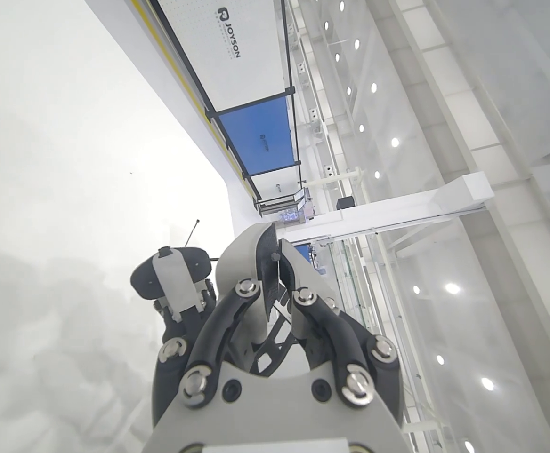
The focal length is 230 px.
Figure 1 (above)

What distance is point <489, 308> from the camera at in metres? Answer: 2.58 m.
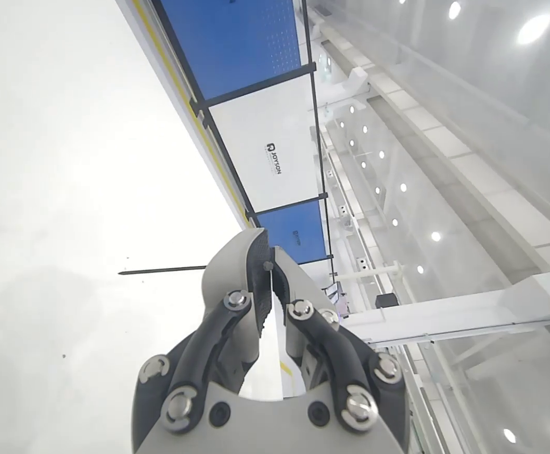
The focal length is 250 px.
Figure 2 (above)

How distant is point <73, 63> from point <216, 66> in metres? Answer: 2.13 m.
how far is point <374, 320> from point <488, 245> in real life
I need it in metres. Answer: 1.92 m.
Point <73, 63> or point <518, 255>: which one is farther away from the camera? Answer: Point <518, 255>.
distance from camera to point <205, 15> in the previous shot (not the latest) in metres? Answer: 1.57 m.
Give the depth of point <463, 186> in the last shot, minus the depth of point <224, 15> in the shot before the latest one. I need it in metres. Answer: 2.09 m.
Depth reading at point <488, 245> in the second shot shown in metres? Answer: 3.32 m.
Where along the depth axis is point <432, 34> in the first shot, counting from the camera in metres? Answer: 3.03 m.
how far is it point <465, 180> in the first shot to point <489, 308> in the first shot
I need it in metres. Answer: 1.70 m.
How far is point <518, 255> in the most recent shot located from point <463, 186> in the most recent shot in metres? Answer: 1.23 m.
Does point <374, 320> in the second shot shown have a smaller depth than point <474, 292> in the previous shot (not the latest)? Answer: Nope.
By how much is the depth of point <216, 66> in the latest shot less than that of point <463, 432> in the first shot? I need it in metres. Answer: 0.95 m.
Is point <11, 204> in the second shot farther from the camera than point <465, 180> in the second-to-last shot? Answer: Nope.
